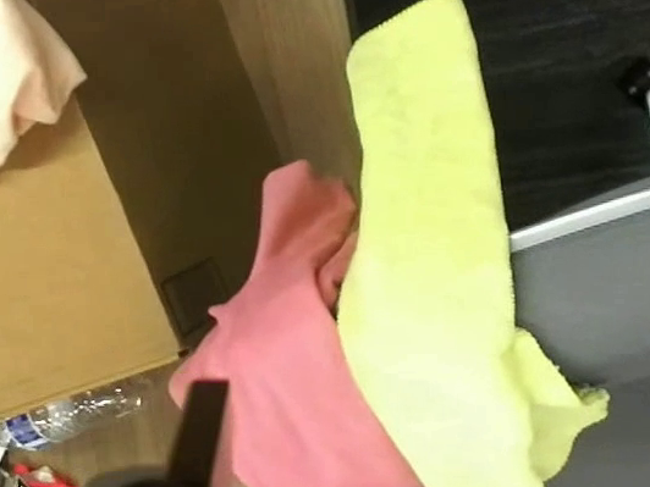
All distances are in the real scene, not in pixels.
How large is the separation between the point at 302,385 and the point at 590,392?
0.133 meters

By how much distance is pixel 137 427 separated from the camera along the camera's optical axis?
0.875 m

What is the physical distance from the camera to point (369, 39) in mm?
458

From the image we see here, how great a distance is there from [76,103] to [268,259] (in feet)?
0.530

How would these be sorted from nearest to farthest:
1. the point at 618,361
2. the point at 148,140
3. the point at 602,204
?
the point at 602,204 → the point at 618,361 → the point at 148,140

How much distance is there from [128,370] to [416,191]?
9.89 inches

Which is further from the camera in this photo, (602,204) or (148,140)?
(148,140)

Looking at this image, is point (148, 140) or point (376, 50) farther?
point (148, 140)

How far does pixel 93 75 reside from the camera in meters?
0.549

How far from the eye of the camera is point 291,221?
1.586ft

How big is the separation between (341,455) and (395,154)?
146 mm

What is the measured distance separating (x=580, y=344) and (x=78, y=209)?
0.308 m

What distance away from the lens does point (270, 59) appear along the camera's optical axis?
30.09 inches

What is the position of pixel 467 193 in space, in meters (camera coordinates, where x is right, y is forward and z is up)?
(0.061, 0.389, 0.021)

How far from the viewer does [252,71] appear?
771mm

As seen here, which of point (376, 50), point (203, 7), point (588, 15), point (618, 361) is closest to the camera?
point (618, 361)

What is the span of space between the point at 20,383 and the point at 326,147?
12.72 inches

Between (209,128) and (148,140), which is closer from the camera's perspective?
(148,140)

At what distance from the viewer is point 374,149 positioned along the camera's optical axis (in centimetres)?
39.8

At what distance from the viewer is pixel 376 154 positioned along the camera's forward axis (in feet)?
1.301

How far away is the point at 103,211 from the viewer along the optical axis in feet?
1.756

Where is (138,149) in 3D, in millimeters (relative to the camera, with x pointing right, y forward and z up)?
(-118, 566, 59)

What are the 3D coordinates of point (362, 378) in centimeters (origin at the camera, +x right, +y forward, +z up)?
(1.6, 38.7, -5.9)
